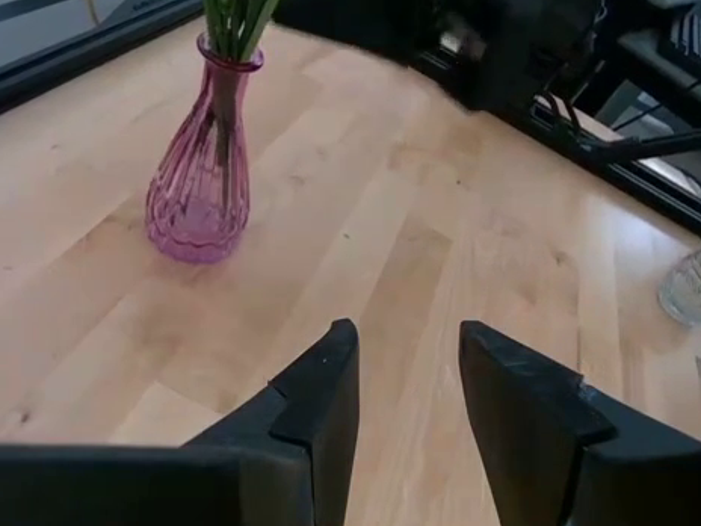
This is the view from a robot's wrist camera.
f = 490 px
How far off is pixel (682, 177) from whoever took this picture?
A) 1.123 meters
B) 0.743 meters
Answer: B
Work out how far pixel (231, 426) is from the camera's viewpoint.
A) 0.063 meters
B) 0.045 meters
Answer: A
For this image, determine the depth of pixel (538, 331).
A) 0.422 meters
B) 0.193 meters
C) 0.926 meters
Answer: A
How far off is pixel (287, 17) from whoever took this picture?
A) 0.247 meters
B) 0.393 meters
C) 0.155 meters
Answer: A
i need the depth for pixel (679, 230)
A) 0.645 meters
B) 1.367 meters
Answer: A
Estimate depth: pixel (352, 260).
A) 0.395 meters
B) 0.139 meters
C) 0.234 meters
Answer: A
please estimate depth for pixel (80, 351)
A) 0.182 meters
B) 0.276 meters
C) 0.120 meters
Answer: B
